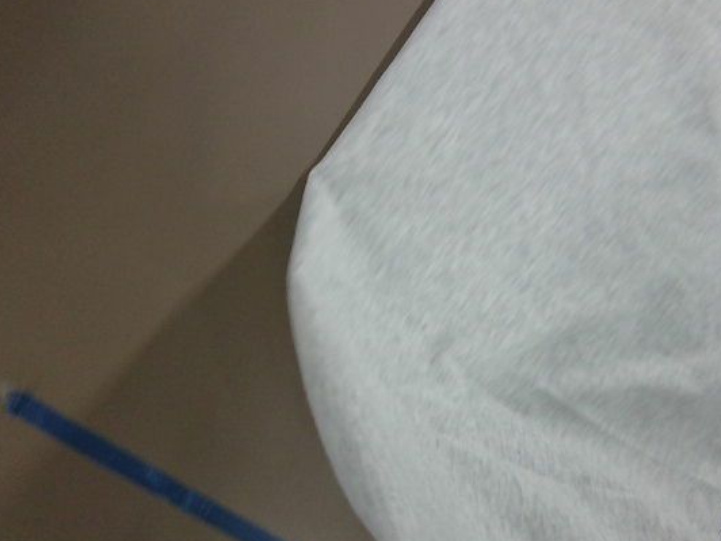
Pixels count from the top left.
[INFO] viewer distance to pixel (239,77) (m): 0.294
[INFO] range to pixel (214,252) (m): 0.293
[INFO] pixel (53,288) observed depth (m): 0.276
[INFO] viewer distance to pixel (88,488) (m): 0.282
